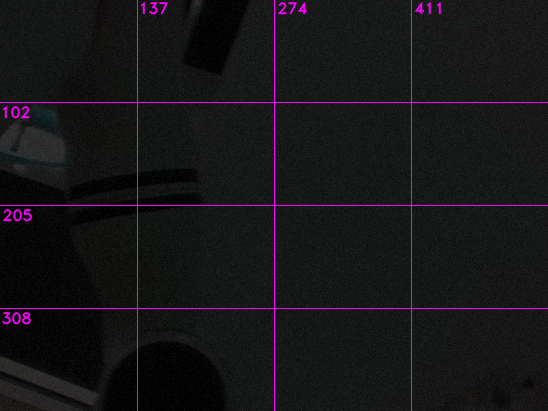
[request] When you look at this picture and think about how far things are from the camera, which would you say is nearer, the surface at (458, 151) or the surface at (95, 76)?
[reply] The surface at (95, 76).
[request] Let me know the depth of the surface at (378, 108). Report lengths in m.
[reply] Approx. 0.787 m.
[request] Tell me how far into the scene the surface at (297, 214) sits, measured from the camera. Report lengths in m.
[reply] Approx. 0.776 m.
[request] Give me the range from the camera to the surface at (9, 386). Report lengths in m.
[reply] Approx. 3.991 m.
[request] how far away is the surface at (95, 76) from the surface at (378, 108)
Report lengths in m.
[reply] Approx. 0.407 m.
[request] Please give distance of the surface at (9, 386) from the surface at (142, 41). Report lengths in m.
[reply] Approx. 3.843 m.
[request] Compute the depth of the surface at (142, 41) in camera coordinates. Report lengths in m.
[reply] Approx. 0.420 m.
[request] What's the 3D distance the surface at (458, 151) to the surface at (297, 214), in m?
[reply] Approx. 0.144 m.
